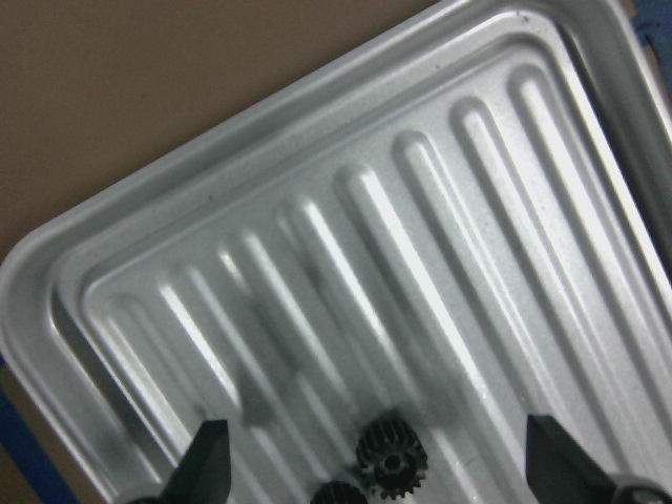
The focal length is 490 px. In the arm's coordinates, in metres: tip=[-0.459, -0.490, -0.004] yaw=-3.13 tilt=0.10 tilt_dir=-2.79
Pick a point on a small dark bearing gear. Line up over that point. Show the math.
Small dark bearing gear: pixel (392, 460)
Spot straight below the gripper: (374, 429)
Error right in the image ≈ 0.006 m
Error up in the image ≈ -0.009 m
Image right, in the arm's axes = (cos(yaw), sin(yaw)) = (cos(-3.13), sin(-3.13)) = (-1.000, -0.012)
Image up, in the arm's axes = (-sin(yaw), cos(yaw)) = (0.012, -1.000)
Move = error right × image right + error up × image up = 0.006 × (-1.000, -0.012) + (-0.009) × (0.012, -1.000) = (-0.006, 0.009) m
Target = tip + move = (-0.459, -0.490) + (-0.006, 0.009) = (-0.465, -0.481) m
Length of the move = √((-0.006)² + 0.009²) = 0.011 m
Lined up already (within 0.02 m)? 0.011 < 0.02, so yes
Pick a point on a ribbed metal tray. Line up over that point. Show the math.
Ribbed metal tray: pixel (210, 159)
Spot straight below the gripper: (374, 429)
Error right in the image ≈ -0.048 m
Error up in the image ≈ 0.088 m
Image right, in the arm's axes = (cos(yaw), sin(yaw)) = (cos(-3.13), sin(-3.13)) = (-1.000, -0.012)
Image up, in the arm's axes = (-sin(yaw), cos(yaw)) = (0.012, -1.000)
Move = error right × image right + error up × image up = -0.048 × (-1.000, -0.012) + 0.088 × (0.012, -1.000) = (0.049, -0.087) m
Target = tip + move = (-0.459, -0.490) + (0.049, -0.087) = (-0.410, -0.577) m
Length of the move = √(0.049² + (-0.087)²) = 0.100 m
Lined up already (within 0.02 m)? 0.100 ≥ 0.02, so no
